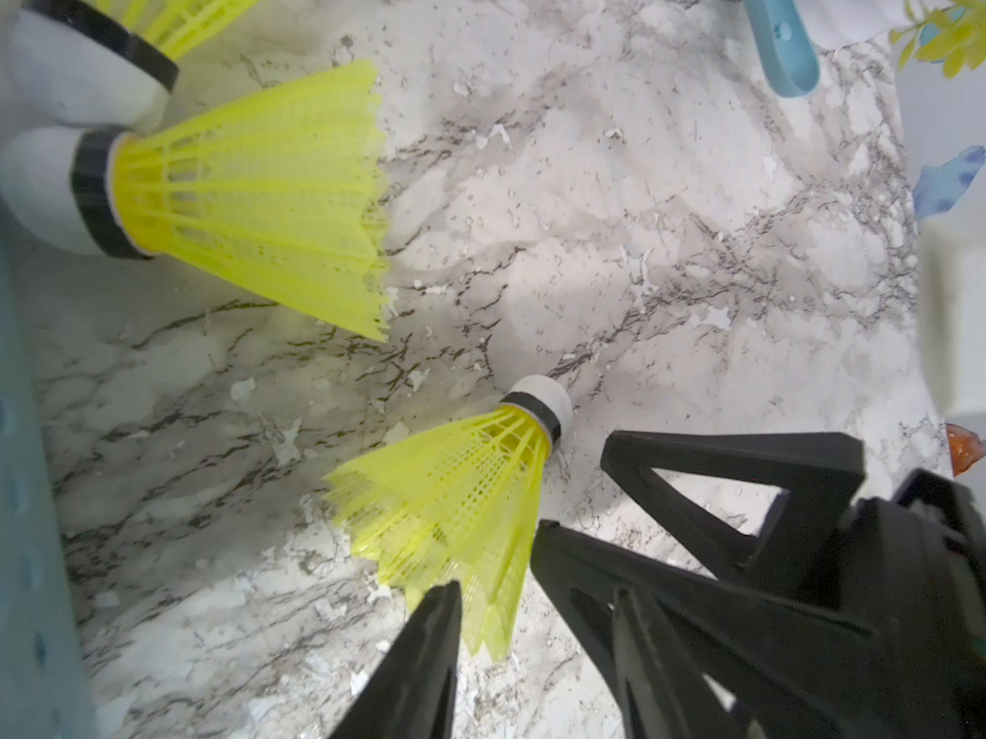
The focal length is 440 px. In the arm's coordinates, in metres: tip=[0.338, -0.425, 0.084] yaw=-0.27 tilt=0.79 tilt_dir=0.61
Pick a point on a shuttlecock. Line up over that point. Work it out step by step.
Shuttlecock: pixel (110, 19)
Where the gripper would land: (430, 534)
Error right in the image ≈ -0.084 m
Error up in the image ≈ 0.118 m
Image right, in the arm's axes = (cos(yaw), sin(yaw)) = (cos(-0.27), sin(-0.27)) = (0.964, -0.267)
Image up, in the arm's axes = (-sin(yaw), cos(yaw)) = (0.267, 0.964)
Move = error right × image right + error up × image up = -0.084 × (0.964, -0.267) + 0.118 × (0.267, 0.964) = (-0.049, 0.136) m
Target = tip + move = (0.338, -0.425) + (-0.049, 0.136) = (0.289, -0.289) m
Distance to move = √((-0.049)² + 0.136²) = 0.145 m
Already lined up (within 0.02 m)? 0.145 ≥ 0.02, so no
